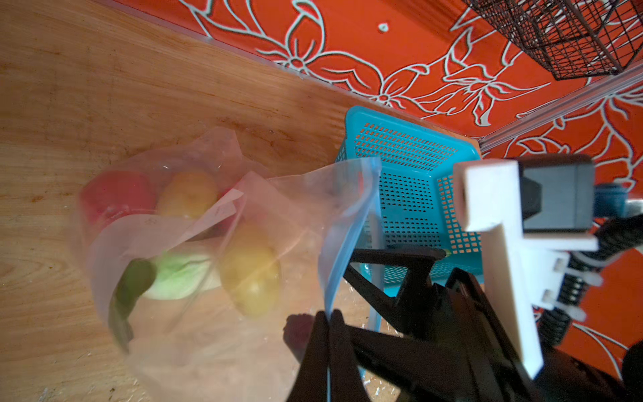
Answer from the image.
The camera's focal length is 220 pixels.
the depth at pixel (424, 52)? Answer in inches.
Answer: Measured from the camera, pixel (424, 52) is 18.2 inches away.
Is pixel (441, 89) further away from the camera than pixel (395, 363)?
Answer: yep
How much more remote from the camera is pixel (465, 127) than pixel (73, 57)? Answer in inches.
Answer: From the viewpoint, pixel (465, 127) is farther than pixel (73, 57) by approximately 16.8 inches.
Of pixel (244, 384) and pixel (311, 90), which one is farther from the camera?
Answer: Of pixel (311, 90) and pixel (244, 384), the one sitting further away is pixel (311, 90).
